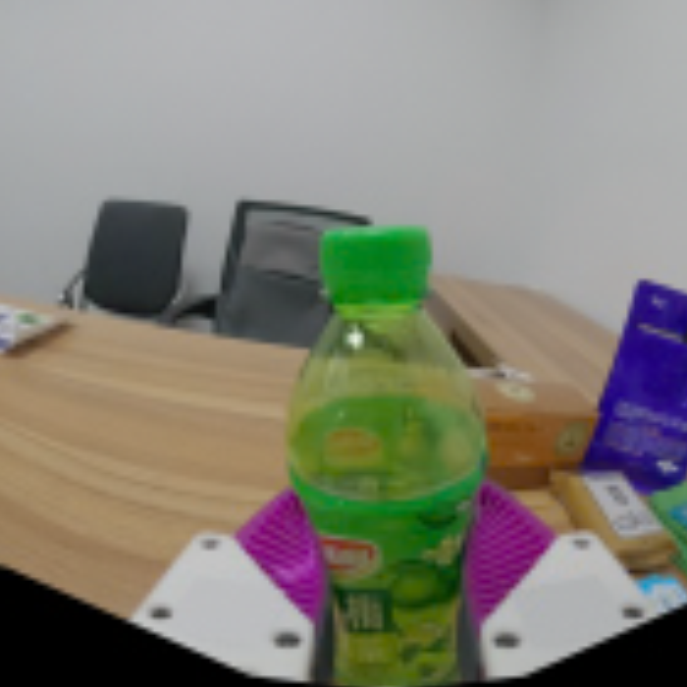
1. Which of the purple box @ (x=664, y=375) and the green bottle @ (x=380, y=453) is at the front, depth-wise?
The green bottle
2. What's the depth of the surface at (x=547, y=267) in this frame? Report lengths in millimeters. Roughly is fine.
1281 millimeters
3. Measure the straight-line distance from the green bottle @ (x=380, y=453) to the purple box @ (x=664, y=375). Report lengths in millimeters. Roughly is fine.
346 millimeters
4. Need depth of the long wooden table @ (x=85, y=419) from the camera. Report lengths in millimeters. Roughly is fine.
323 millimeters
5. Find out if the surface at (x=566, y=380) is farther than 310 millimeters from the camera
Write 1 for yes and 0 for no.
1
6. What is the distance between the long wooden table @ (x=85, y=419) and the surface at (x=547, y=267), measured point to point? Report lengths in millimeters. Roughly is fine.
1347 millimeters
7. What's the depth of the surface at (x=149, y=537) in this frame? Report lengths in millimeters. Roughly is fine.
228 millimeters
8. Estimate the true distance between the surface at (x=149, y=537) and the surface at (x=483, y=31). Report lengths in millimeters. Roughly is fine.
1797 millimeters
